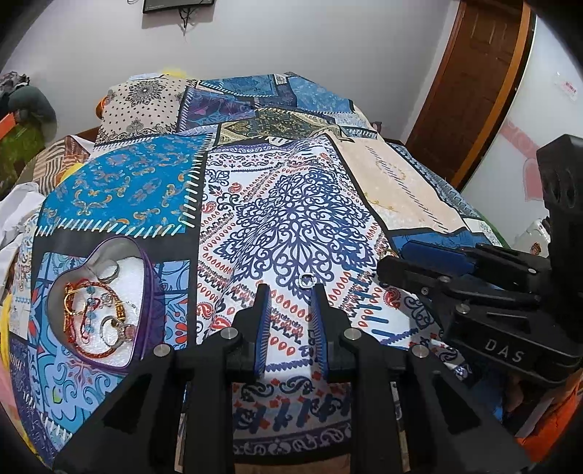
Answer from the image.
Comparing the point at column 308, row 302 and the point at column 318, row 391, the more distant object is the point at column 308, row 302.
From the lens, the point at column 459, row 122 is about 124.8 cm away.
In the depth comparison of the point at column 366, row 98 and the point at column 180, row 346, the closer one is the point at column 180, row 346.
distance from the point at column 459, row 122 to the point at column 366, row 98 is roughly 80.5 cm
